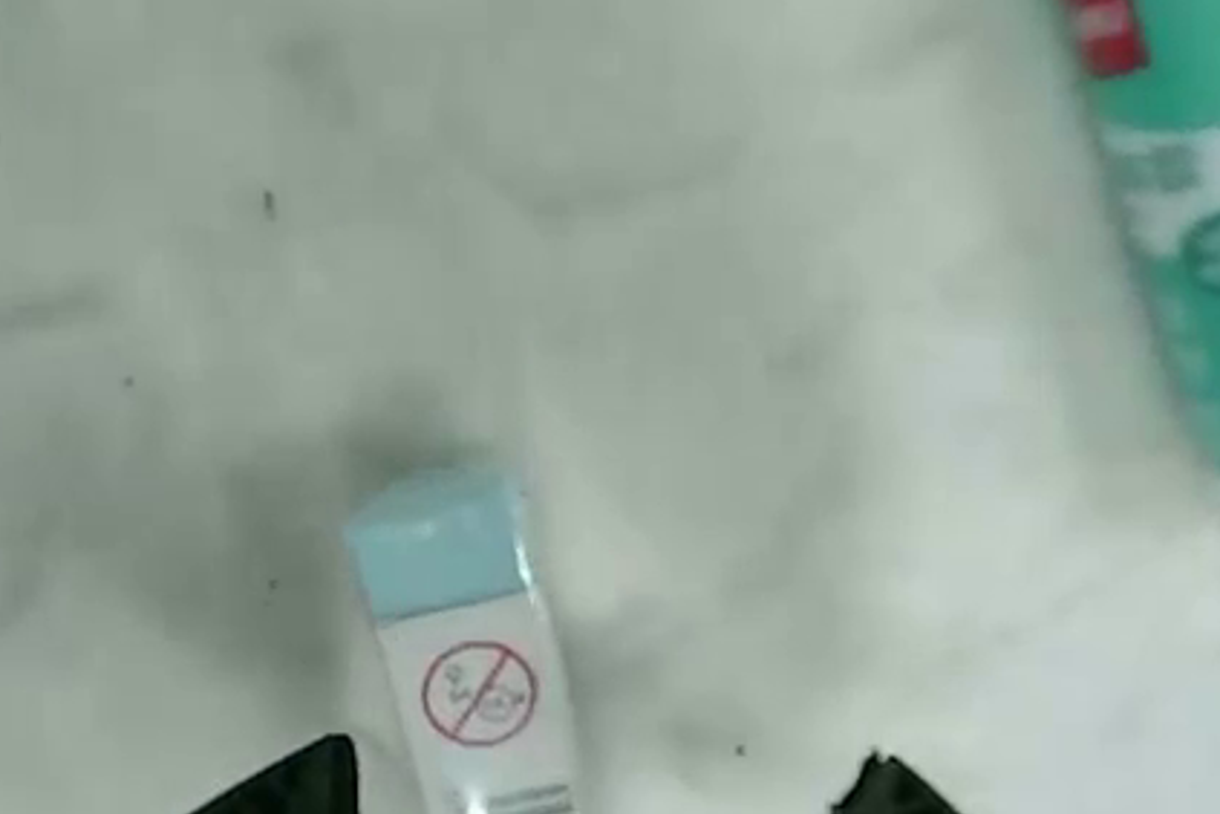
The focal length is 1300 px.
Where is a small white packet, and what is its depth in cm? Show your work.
Location: (488, 772)
Edge pixels: (424, 788), (576, 754)
Apparent size = sqrt((576 - 424)**2 + (788 - 754)**2) = 156 px
Physical size ~ 1.4 cm
Depth = focal length * physical size / apparent size = 1300 * 1.4 / 156 = 11.7 cm
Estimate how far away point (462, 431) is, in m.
0.121
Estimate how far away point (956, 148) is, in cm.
11.2
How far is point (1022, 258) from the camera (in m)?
0.116
